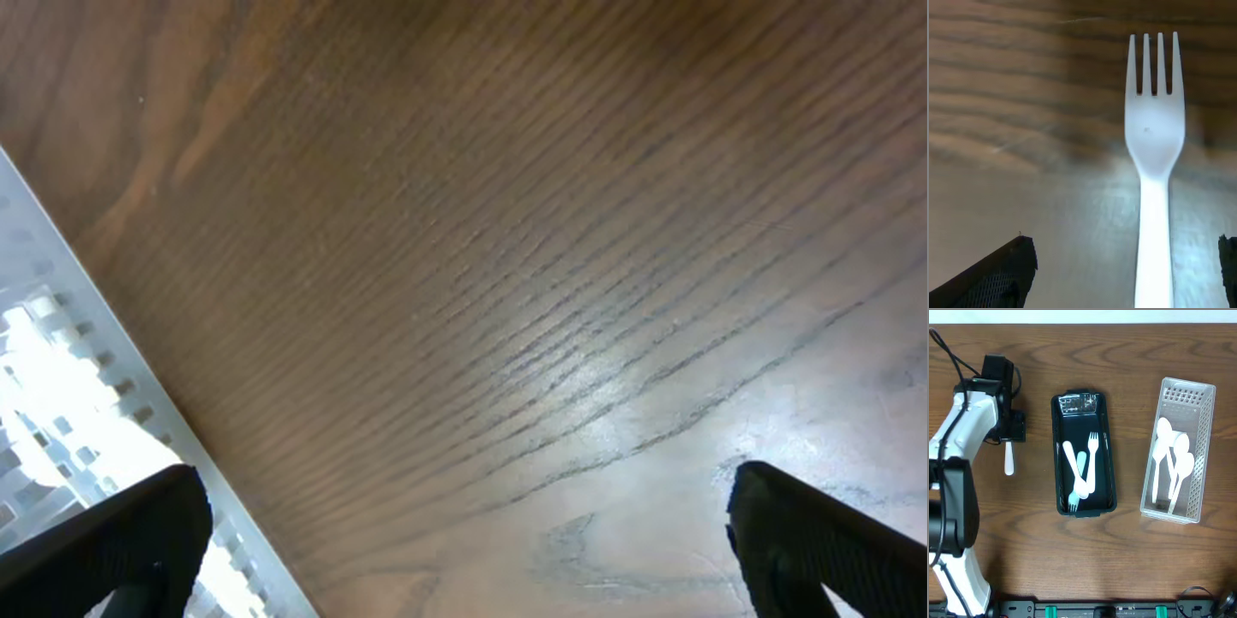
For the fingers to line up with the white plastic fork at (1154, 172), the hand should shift 1.4 cm right.
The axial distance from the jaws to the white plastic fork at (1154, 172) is 3.6 cm.
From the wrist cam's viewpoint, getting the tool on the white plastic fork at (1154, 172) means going up.
